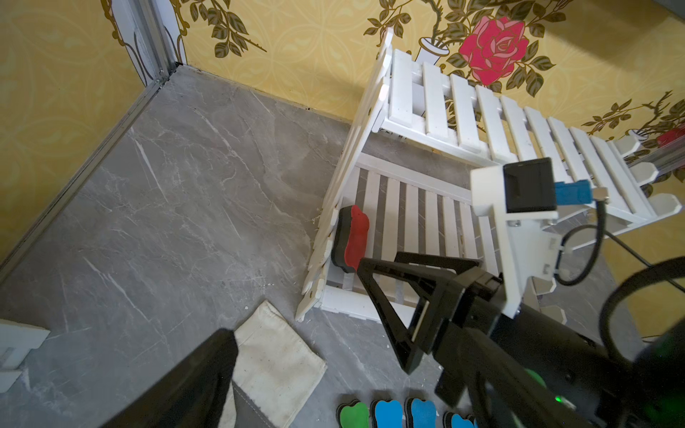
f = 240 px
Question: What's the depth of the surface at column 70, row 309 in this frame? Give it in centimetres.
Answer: 29.2 cm.

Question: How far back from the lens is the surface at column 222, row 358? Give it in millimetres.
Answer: 86 mm, roughly.

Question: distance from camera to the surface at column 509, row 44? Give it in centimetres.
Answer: Maybe 45.3 cm.

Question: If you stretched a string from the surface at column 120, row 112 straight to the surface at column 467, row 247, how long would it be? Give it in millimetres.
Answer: It comes to 665 mm.

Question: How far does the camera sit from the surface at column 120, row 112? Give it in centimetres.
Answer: Its depth is about 46.6 cm.

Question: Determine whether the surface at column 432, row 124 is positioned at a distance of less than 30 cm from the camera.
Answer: yes

